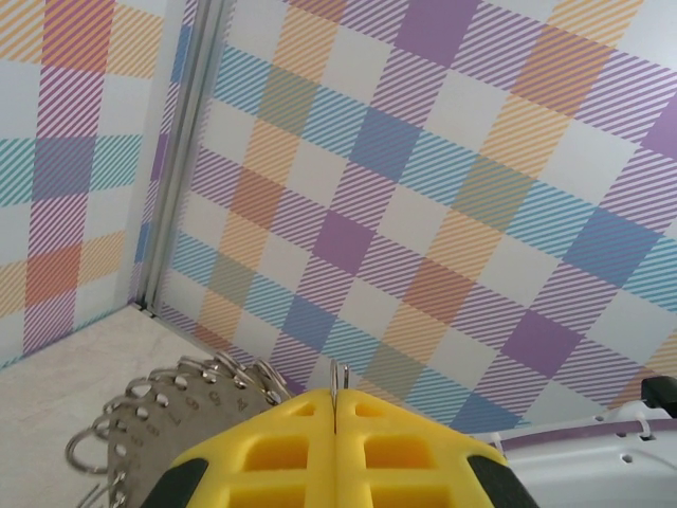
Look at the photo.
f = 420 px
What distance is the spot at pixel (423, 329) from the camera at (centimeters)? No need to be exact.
Depth: 71cm.
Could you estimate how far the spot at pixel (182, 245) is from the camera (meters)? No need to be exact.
About 0.83m.
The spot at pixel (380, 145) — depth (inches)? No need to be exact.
Close to 25in.
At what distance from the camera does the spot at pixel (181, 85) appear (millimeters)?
The camera is 687mm from the spot at pixel (181, 85).
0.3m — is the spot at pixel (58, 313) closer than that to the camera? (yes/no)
No.
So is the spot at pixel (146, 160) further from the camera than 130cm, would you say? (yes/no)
No.
